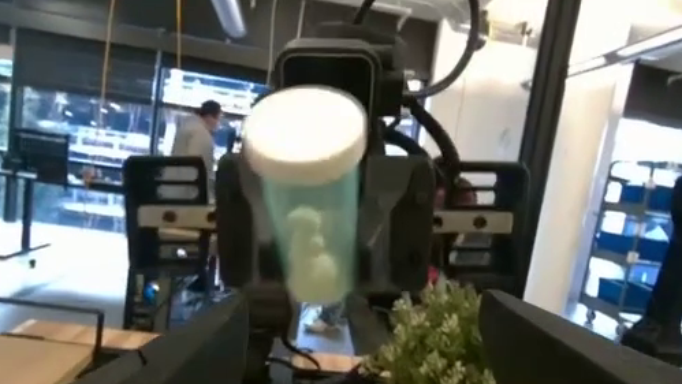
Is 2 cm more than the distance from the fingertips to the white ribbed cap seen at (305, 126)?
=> No.
